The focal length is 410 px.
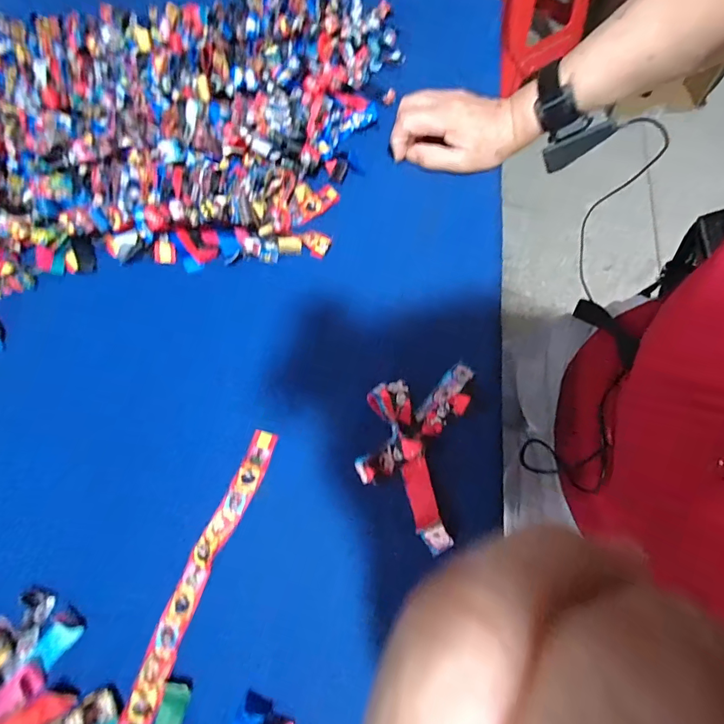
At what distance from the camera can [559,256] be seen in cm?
124.2

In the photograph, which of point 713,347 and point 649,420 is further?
point 649,420

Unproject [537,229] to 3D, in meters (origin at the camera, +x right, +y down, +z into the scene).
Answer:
(0.528, -0.399, 1.250)

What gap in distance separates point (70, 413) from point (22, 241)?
0.217 meters

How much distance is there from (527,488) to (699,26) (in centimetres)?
43.1

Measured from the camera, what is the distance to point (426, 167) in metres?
0.469

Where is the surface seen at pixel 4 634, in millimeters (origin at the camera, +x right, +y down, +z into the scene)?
(-279, 213, 323)

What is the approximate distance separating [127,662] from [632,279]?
1.466m

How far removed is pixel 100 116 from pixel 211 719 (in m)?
0.648

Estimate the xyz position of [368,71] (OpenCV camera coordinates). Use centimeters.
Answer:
(0.9, -38.9, 55.4)

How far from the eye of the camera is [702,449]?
0.242 m

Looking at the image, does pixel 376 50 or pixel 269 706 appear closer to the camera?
pixel 269 706

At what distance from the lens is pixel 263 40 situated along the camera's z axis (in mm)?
555

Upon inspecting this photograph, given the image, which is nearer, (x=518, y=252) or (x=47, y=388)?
(x=47, y=388)

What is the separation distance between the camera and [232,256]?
438 millimetres

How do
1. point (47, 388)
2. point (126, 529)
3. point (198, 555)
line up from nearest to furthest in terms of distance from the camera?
point (198, 555)
point (126, 529)
point (47, 388)

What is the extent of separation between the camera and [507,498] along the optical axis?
1.476 ft

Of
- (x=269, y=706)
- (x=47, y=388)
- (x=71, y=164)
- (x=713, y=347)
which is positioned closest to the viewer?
(x=713, y=347)

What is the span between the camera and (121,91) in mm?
526

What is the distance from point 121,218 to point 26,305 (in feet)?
0.473

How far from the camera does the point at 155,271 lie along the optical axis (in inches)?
17.98

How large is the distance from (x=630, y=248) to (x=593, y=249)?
0.331 feet

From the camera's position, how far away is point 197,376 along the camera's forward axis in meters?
0.444
